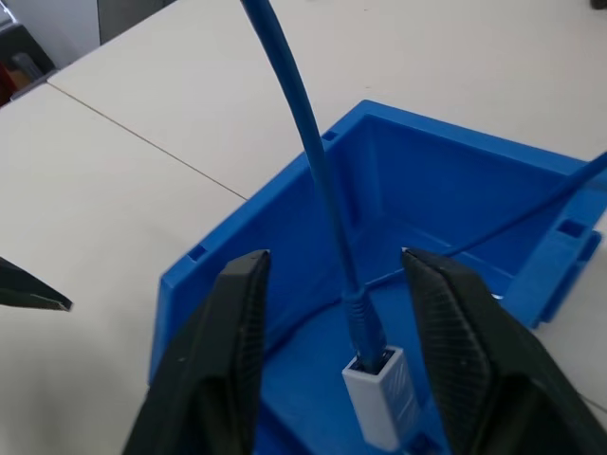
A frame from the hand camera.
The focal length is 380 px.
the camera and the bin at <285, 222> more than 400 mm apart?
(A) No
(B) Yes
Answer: A
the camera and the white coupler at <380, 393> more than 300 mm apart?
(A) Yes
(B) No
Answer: B
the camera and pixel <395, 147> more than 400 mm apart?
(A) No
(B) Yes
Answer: A
